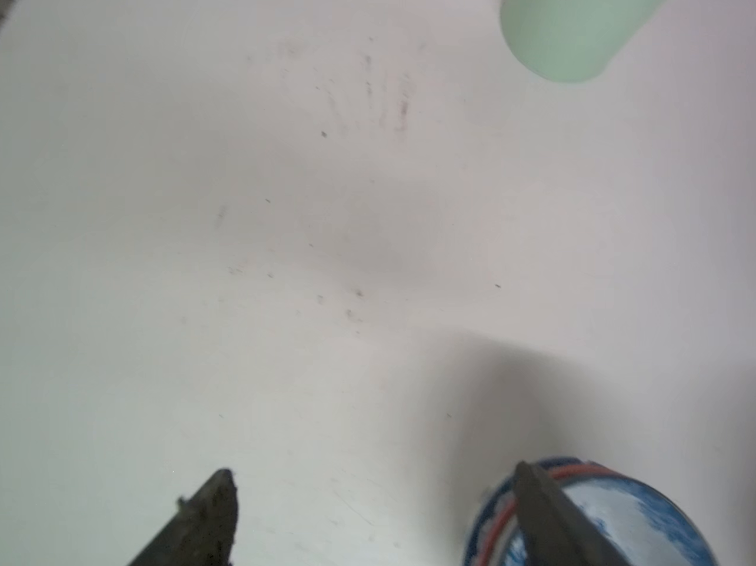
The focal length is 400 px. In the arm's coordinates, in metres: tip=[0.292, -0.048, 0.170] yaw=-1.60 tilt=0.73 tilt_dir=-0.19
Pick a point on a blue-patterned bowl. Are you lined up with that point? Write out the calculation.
Blue-patterned bowl: pixel (633, 514)
Going straight down, the gripper lands at: (346, 413)
Error right in the picture ≈ 0.136 m
Error up in the picture ≈ -0.040 m
Picture right, in the arm's axes = (cos(yaw), sin(yaw)) = (cos(-1.60), sin(-1.60)) = (-0.029, -1.000)
Picture up, in the arm's axes = (-sin(yaw), cos(yaw)) = (1.000, -0.029)
Move = error right × picture right + error up × picture up = 0.136 × (-0.029, -1.000) + (-0.040) × (1.000, -0.029) = (-0.044, -0.135) m
New position = tip + move = (0.292, -0.048) + (-0.044, -0.135) = (0.248, -0.183) m
Length of the move = √((-0.044)² + (-0.135)²) = 0.142 m
Lined up (within 0.02 m)? 0.142 ≥ 0.02, so no
